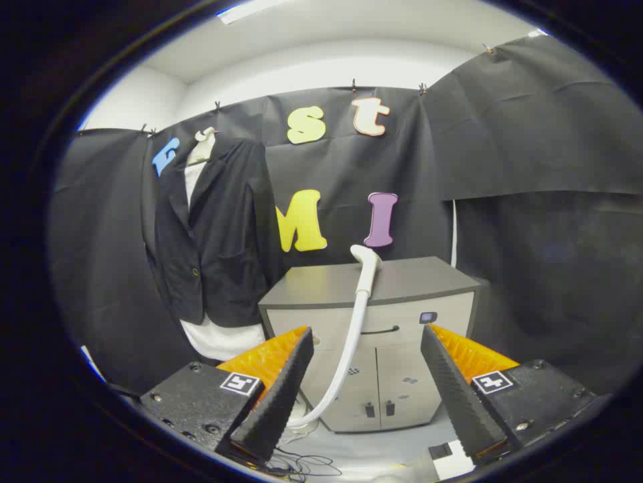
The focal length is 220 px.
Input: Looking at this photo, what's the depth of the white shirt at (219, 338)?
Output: Depth: 544 mm.
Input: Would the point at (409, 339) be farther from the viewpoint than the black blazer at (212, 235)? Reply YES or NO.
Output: NO
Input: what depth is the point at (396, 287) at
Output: I'd say 512 mm.
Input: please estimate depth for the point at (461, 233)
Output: Close to 904 mm.
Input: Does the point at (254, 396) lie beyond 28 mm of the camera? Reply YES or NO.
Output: YES
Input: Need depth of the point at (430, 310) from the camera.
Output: 450 mm or so.
